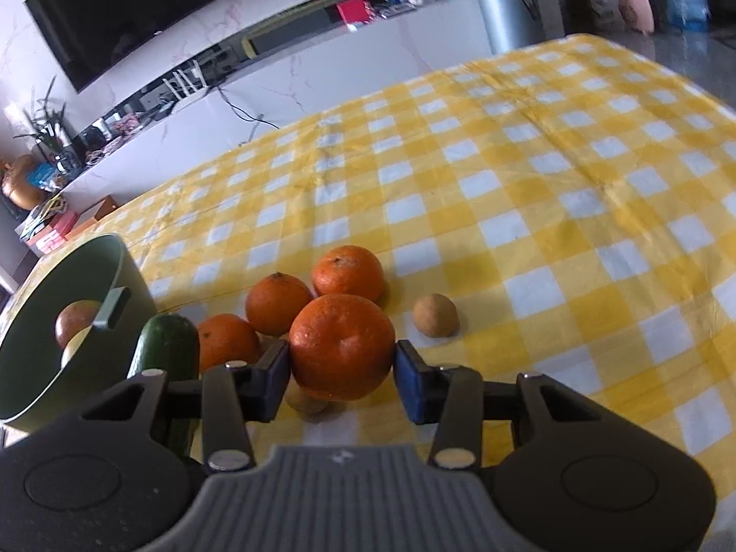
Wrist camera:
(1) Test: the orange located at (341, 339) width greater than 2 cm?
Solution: yes
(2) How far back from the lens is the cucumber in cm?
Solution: around 15.4 cm
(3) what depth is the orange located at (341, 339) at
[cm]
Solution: around 12.8 cm
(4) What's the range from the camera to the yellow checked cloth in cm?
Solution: around 24.3 cm
